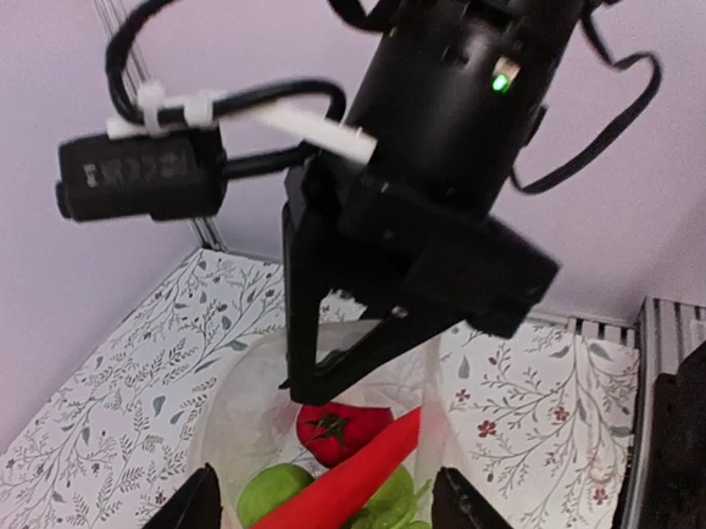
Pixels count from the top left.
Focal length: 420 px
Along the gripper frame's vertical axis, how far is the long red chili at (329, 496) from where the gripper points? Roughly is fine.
15 cm down
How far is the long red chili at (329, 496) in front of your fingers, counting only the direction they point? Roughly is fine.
10 cm
